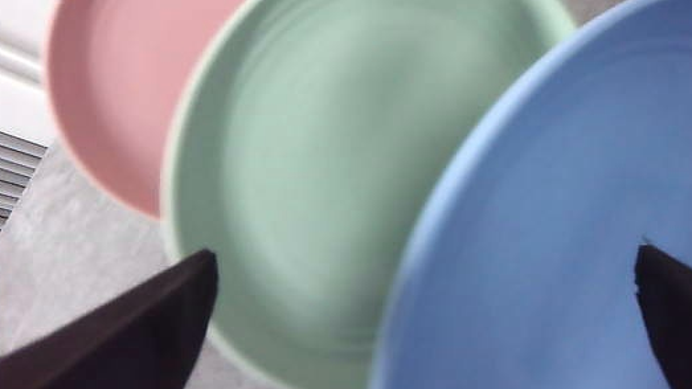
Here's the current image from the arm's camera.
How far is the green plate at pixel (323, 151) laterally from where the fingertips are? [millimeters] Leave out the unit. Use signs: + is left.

43

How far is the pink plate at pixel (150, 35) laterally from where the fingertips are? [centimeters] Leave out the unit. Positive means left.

16.5

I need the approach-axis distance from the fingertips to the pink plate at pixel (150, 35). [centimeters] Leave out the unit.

25.1

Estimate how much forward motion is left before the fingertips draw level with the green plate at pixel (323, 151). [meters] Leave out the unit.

0.122

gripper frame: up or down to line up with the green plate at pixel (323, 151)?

down

